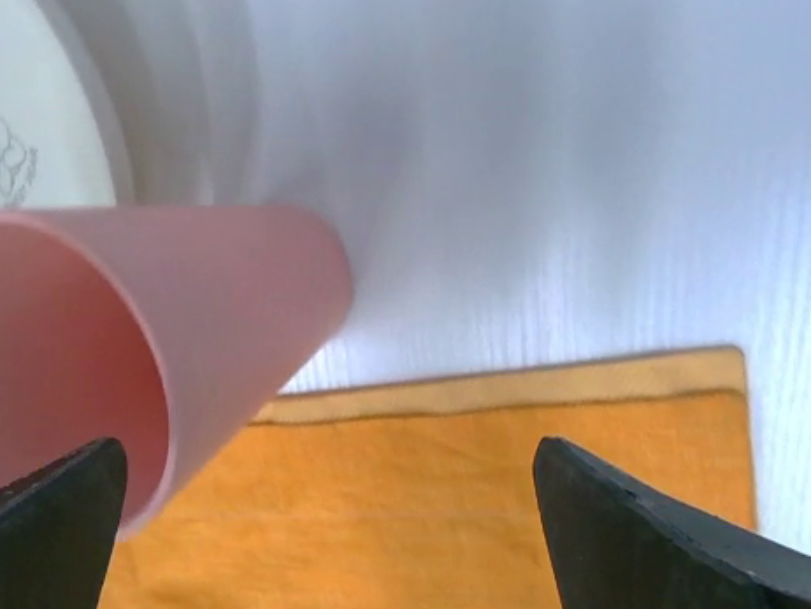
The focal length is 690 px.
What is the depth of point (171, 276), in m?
0.16
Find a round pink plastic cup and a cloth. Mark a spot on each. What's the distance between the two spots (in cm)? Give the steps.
Round pink plastic cup: pixel (20, 355), depth: about 19.8 cm
Cloth: pixel (339, 601), depth: about 31.1 cm
Gap in the image plane: about 14.5 cm
Depth gap = 31.1 - 19.8 = 11.3 cm
Distance = sqrt(gap in the image plane^2 + depth gap^2) = sqrt(14.5^2 + 11.3^2) = 18.4 cm
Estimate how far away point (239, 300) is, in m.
0.18
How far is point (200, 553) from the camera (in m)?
0.34
